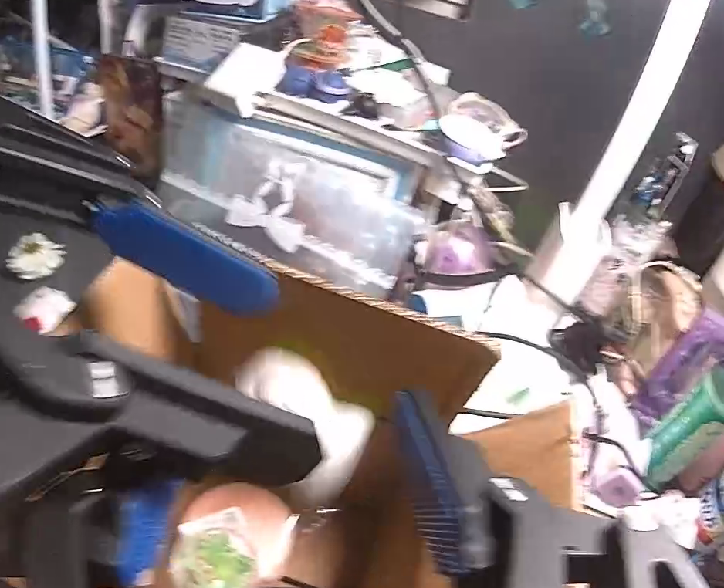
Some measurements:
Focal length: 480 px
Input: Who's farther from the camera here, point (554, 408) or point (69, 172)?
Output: point (554, 408)
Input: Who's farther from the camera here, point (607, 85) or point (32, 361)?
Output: point (607, 85)
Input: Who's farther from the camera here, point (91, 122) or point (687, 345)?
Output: point (91, 122)
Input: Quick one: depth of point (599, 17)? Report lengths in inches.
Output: 15.5
